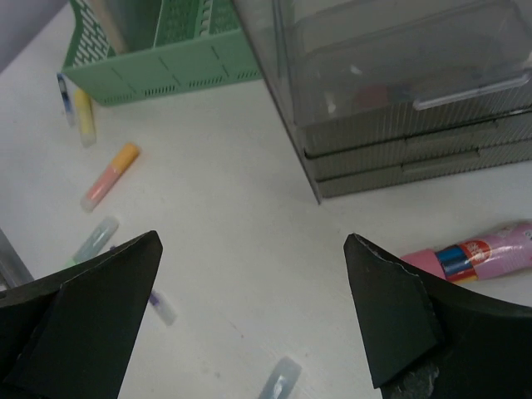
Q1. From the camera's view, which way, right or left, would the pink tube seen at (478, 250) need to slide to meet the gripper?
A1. Left.

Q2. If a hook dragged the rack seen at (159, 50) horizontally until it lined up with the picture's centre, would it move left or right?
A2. Right.

